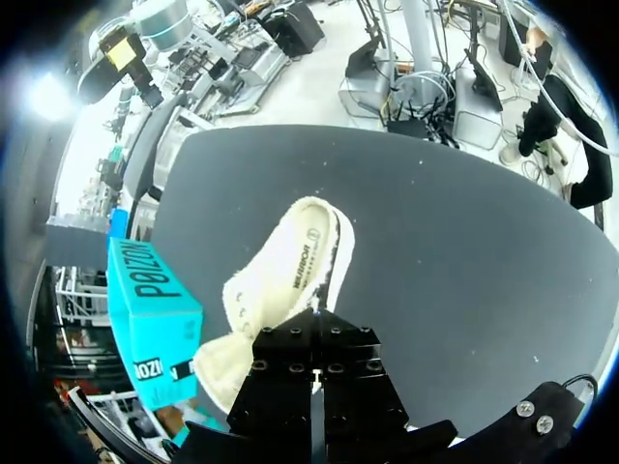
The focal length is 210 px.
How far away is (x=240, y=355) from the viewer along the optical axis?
0.167 m

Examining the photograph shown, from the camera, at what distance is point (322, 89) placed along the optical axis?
48.40 inches

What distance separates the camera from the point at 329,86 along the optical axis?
1210 millimetres

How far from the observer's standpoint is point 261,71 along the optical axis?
1.307 m

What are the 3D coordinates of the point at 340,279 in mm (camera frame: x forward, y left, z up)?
(227, -28, -47)

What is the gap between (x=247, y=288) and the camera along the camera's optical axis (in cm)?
18.7

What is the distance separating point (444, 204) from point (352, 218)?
0.110 m

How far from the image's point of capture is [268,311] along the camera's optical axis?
209 mm

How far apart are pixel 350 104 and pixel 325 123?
31.6 centimetres

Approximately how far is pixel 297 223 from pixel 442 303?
0.593 feet

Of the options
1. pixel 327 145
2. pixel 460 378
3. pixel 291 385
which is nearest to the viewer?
pixel 291 385

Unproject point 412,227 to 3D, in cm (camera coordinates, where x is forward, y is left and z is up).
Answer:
(20.6, -10.5, 1.1)

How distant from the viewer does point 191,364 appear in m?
0.319

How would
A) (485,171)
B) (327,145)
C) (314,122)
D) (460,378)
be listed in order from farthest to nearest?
(314,122) > (327,145) > (485,171) > (460,378)

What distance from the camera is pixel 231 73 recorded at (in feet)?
4.900

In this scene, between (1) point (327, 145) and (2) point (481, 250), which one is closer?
(2) point (481, 250)

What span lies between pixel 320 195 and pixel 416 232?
12.7 centimetres

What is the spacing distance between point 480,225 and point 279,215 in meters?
0.259

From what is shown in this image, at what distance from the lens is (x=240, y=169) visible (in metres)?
0.341

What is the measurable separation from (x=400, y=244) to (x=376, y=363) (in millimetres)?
161

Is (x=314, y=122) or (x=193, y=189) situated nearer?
(x=193, y=189)

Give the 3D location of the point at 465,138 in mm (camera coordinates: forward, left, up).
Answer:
(684, -703, 468)

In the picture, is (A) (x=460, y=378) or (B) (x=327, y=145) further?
(B) (x=327, y=145)
